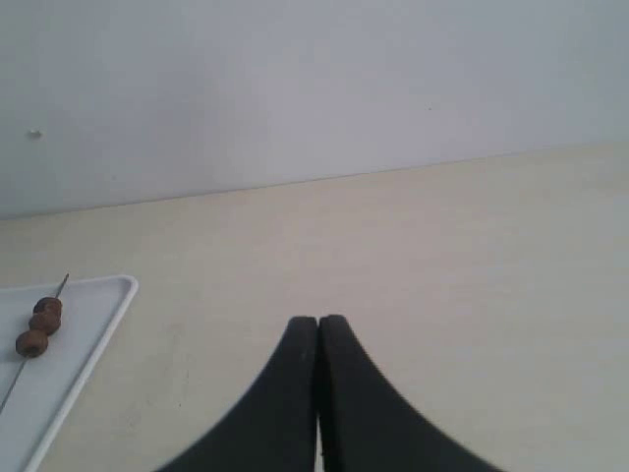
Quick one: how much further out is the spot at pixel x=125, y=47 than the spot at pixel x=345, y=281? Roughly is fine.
roughly 0.14 metres
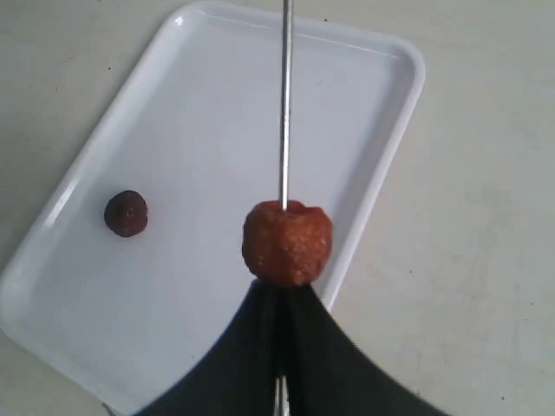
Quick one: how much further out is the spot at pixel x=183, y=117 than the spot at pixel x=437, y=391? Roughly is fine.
roughly 0.09 metres
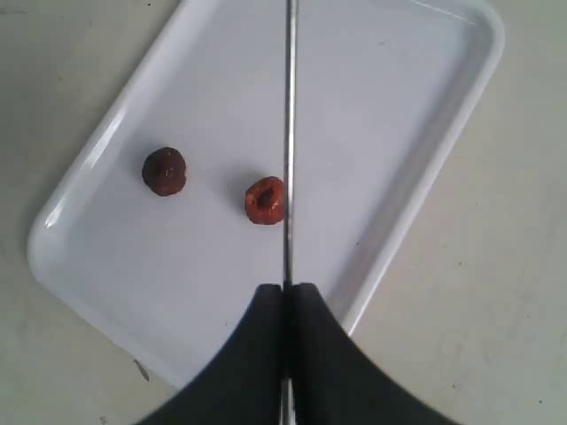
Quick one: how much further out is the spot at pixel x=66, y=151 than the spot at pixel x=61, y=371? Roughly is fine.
roughly 0.04 metres
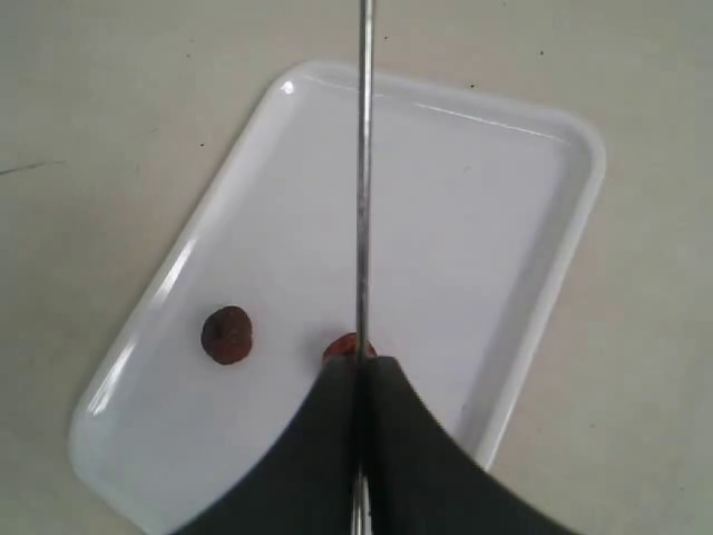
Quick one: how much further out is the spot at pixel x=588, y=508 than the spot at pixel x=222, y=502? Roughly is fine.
roughly 0.15 metres
